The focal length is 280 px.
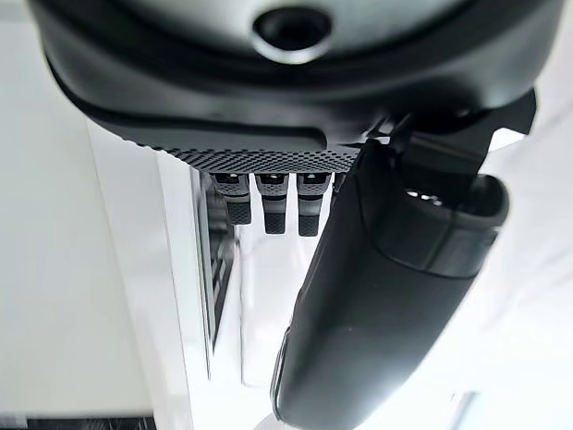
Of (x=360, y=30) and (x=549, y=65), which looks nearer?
(x=360, y=30)

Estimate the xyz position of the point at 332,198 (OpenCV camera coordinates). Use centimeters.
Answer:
(2.9, -1.1, 17.8)

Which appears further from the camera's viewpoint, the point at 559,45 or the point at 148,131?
the point at 559,45

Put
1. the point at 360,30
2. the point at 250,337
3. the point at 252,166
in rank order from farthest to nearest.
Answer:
the point at 250,337, the point at 252,166, the point at 360,30

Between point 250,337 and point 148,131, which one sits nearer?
point 148,131

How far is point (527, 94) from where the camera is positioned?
0.180 ft

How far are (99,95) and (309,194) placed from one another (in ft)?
0.39

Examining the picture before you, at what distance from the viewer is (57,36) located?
48 mm

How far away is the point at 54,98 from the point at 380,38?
0.750ft

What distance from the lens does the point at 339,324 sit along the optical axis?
63 mm

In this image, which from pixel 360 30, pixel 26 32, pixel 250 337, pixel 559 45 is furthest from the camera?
pixel 250 337

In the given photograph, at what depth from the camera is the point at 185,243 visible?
221 millimetres

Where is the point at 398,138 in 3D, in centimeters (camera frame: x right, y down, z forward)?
(2.2, -1.5, 5.6)

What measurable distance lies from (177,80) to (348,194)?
0.131 ft

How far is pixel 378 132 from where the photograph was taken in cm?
6.0

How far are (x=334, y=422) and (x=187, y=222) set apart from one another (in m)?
0.17

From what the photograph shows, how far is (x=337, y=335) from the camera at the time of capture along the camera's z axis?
0.211ft

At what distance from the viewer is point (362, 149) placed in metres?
0.06

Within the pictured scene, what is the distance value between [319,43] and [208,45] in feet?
0.06

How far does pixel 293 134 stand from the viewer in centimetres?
6.5

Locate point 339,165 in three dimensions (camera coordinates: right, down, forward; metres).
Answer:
(0.018, -0.017, 0.096)

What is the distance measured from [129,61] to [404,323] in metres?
0.07

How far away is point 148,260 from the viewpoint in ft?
0.71
